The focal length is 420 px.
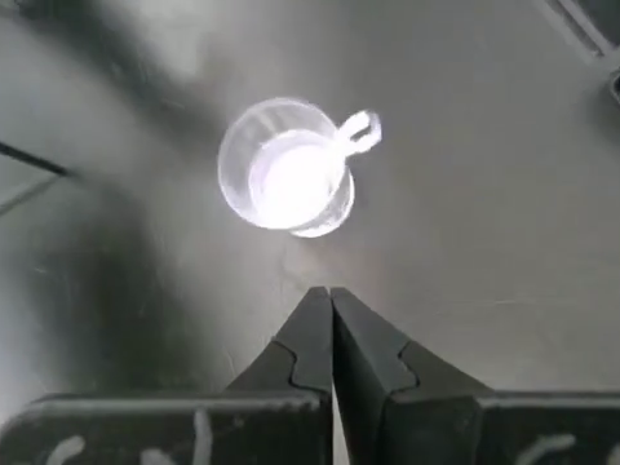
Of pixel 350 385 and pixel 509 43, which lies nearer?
pixel 350 385

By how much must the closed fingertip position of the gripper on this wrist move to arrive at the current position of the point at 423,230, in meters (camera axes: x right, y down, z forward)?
(0.073, -0.022, 0.184)

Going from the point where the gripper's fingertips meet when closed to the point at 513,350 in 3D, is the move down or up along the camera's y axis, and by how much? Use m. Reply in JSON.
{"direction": "down", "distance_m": 0.056}

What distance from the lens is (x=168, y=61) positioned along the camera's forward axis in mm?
355

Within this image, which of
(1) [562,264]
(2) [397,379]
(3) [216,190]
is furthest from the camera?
(3) [216,190]

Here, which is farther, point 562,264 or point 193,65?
point 193,65

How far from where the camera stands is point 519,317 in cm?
27.3

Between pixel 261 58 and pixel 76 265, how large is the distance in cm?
23.6

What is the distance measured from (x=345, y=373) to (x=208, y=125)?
29.5cm

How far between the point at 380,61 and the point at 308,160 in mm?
110

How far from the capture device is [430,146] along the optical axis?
11.66 inches

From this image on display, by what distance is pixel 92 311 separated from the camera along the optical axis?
0.346 m

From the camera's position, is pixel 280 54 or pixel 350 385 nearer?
pixel 350 385

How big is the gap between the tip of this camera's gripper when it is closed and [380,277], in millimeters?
193

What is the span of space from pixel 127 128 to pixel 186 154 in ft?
0.213

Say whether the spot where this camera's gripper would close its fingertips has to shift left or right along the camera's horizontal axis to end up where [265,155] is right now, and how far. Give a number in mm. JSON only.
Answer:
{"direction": "left", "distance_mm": 34}

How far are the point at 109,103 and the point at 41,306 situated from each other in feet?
0.622

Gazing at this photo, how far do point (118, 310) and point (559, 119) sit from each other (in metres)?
0.355

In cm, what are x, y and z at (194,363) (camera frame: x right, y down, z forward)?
(-9.0, 10.2, 32.0)

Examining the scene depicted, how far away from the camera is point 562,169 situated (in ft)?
0.889

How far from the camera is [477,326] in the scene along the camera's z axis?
279mm

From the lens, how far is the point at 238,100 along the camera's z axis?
336 millimetres

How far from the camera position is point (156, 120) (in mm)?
351

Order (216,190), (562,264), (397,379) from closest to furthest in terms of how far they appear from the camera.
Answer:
(397,379)
(562,264)
(216,190)

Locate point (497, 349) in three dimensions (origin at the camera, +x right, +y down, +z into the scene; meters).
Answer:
(0.121, 0.076, 0.274)

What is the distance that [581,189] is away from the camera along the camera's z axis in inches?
10.50

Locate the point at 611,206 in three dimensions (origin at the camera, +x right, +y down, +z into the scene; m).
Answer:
(0.184, -0.016, 0.262)
